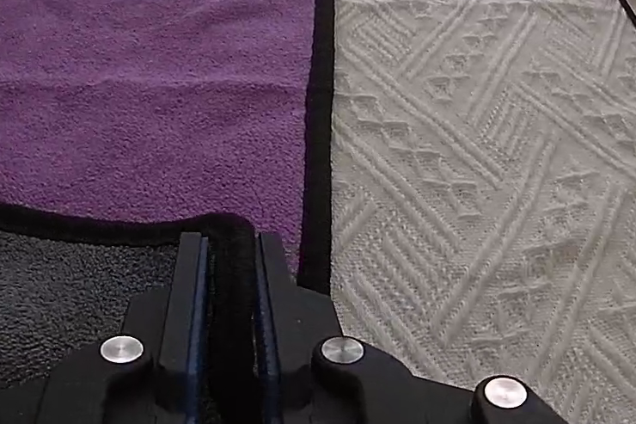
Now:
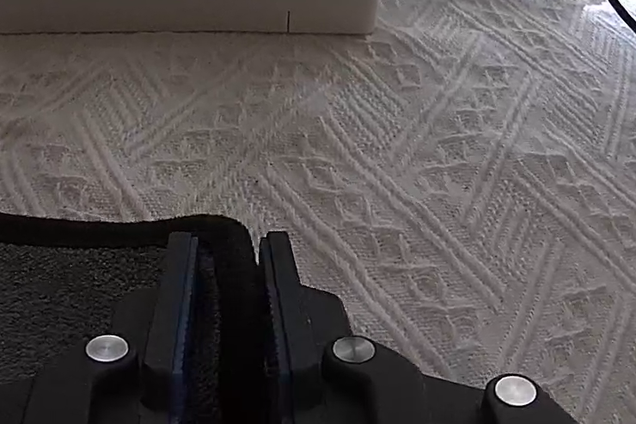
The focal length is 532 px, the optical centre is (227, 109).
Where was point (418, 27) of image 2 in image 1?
out of view
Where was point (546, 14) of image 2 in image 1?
out of view
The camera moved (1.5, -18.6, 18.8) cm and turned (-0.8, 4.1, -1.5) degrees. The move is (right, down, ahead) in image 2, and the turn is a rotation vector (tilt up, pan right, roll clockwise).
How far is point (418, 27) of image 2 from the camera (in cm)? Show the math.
Match in image 1: out of view, so can't triangulate
Estimated depth ≈ 23.3 cm
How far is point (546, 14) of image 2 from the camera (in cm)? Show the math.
Match in image 1: out of view, so can't triangulate
Estimated depth ≈ 24.3 cm
